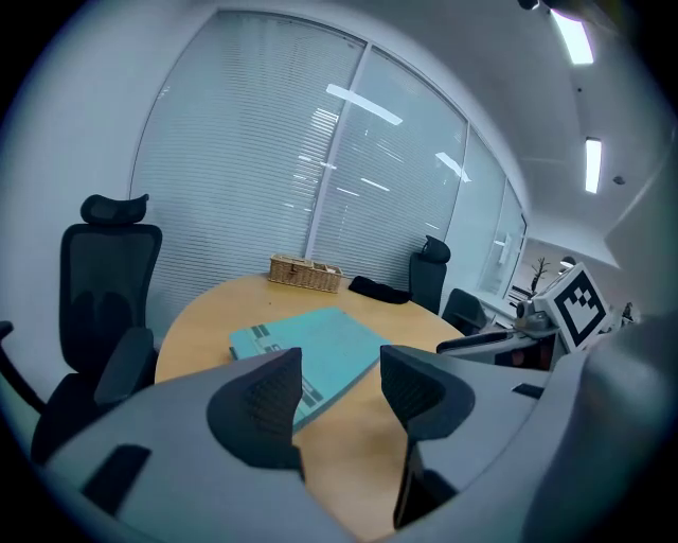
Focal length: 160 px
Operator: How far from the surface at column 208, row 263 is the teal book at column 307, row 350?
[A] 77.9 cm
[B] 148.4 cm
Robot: [A] 77.9 cm
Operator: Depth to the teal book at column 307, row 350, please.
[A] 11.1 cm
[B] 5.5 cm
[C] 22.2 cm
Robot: [C] 22.2 cm
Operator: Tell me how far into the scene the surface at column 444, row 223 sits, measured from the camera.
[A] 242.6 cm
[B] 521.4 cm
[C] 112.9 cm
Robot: [C] 112.9 cm
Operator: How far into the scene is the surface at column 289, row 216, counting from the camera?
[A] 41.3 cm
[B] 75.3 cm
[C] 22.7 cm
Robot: [B] 75.3 cm
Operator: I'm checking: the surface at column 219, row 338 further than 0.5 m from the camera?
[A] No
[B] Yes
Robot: [A] No
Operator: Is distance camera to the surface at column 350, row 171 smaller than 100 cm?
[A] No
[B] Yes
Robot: [B] Yes
